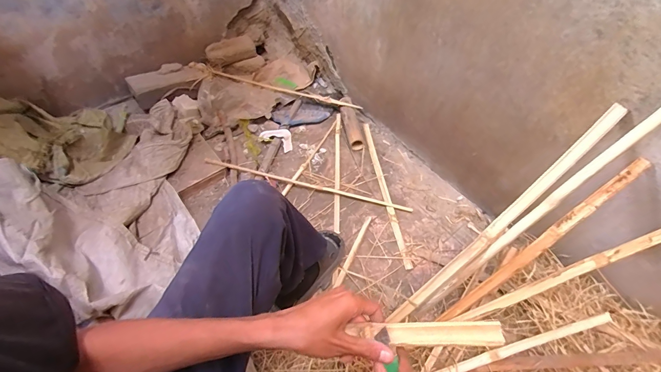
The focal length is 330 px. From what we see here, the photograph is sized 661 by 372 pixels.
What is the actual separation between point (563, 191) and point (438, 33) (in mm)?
525

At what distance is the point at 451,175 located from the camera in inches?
46.47

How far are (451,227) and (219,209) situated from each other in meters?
0.814

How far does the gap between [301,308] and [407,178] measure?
2.864ft

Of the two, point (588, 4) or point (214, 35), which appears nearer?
point (588, 4)

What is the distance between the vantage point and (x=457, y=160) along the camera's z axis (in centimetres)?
111.5

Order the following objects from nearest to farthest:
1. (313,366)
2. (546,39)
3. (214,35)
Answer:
(546,39), (313,366), (214,35)

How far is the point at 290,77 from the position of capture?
1585mm

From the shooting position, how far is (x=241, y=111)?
133.5cm

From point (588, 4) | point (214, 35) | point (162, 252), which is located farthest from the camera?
point (214, 35)

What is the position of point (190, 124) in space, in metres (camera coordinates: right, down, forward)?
(-0.545, -0.241, 1.299)

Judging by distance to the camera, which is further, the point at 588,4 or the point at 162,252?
the point at 162,252

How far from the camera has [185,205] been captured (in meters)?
1.134

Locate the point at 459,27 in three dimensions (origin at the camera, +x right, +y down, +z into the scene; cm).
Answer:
(32.8, -40.1, 84.4)

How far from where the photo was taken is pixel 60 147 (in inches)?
44.55

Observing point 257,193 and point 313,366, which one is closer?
point 257,193

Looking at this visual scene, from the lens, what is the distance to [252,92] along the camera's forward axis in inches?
53.53

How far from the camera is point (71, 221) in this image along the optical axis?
0.980 m

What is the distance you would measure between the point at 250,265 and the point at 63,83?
1.235 meters

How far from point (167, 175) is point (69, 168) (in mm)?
307

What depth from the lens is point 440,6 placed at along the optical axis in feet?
2.786

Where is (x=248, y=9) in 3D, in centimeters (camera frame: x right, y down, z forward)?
(-35.4, -76.3, 144.1)

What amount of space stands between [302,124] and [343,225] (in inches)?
19.23
